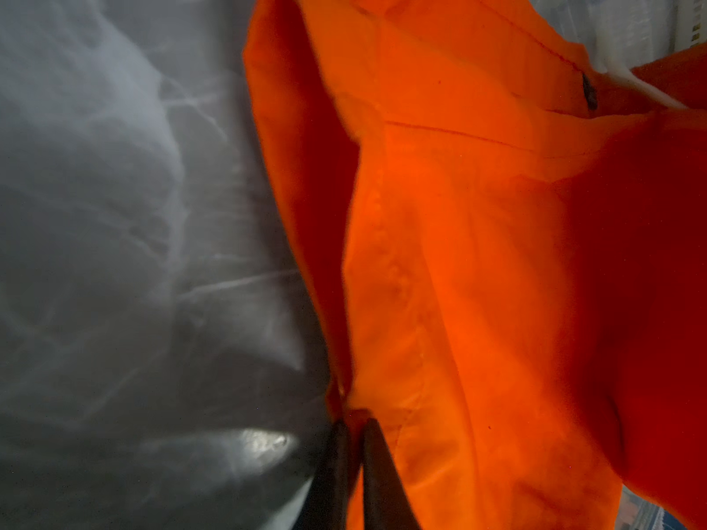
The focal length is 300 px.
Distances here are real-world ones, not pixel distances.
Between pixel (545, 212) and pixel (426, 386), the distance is 11.2 centimeters.
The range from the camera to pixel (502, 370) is 12.7 centimeters.
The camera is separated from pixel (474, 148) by 11.3 centimeters.
